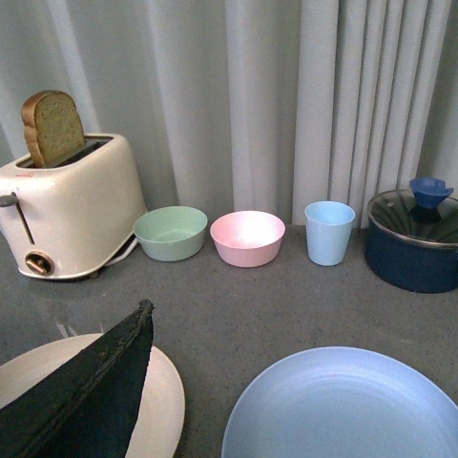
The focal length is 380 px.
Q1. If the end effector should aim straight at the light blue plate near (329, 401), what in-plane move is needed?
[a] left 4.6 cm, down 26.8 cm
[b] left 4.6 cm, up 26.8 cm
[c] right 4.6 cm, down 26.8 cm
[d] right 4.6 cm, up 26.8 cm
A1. [c] right 4.6 cm, down 26.8 cm

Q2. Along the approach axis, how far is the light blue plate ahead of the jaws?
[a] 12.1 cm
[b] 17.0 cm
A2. [b] 17.0 cm

